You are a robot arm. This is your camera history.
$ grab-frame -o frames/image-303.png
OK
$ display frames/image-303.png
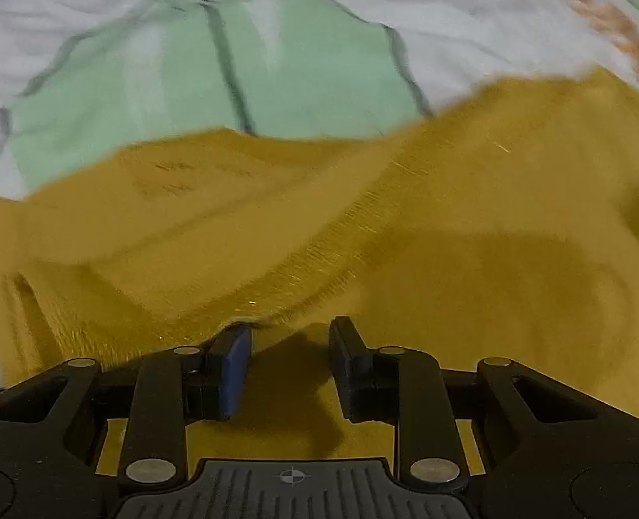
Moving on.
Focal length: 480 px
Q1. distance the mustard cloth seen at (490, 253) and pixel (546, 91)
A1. 158 mm

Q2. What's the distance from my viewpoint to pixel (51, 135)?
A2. 208 mm

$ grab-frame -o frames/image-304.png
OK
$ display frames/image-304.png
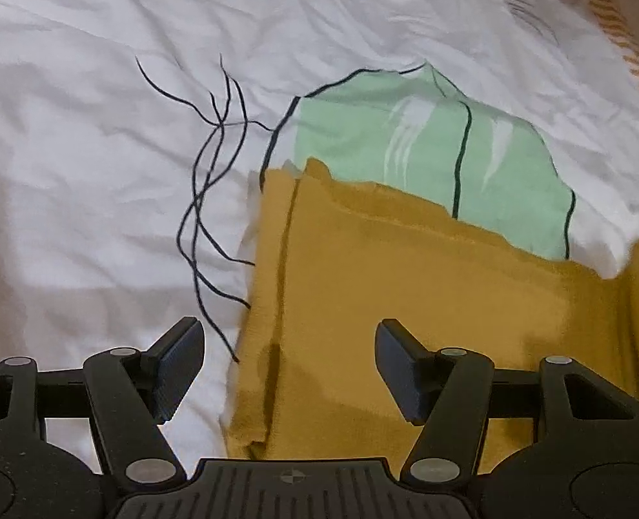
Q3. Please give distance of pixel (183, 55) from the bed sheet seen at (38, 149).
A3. 128 mm

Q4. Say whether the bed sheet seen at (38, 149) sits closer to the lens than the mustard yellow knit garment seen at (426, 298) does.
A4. yes

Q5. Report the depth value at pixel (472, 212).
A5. 329 mm

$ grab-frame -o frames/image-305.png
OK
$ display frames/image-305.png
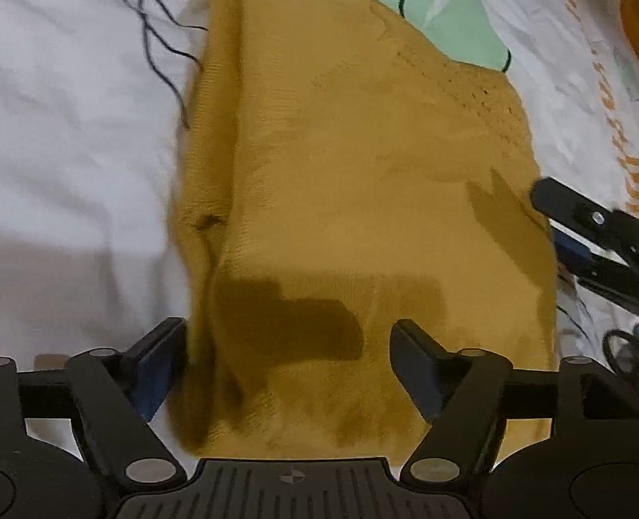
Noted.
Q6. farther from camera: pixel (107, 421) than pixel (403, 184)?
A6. no

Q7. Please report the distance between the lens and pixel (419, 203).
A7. 189 mm

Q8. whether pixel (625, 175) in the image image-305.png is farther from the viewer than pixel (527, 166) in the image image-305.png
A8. yes

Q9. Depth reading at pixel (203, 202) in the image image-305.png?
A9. 153 mm

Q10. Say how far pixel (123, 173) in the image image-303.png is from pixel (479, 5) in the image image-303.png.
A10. 308 mm

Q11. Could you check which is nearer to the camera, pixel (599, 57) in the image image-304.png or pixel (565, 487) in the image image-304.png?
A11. pixel (565, 487) in the image image-304.png

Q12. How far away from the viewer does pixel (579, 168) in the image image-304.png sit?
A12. 375 mm

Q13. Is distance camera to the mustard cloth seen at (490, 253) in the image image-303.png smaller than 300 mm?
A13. yes

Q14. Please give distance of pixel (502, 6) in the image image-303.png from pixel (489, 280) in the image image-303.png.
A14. 288 mm

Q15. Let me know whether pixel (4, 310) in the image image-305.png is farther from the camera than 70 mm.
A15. yes

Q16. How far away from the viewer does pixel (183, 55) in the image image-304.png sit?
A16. 302 mm

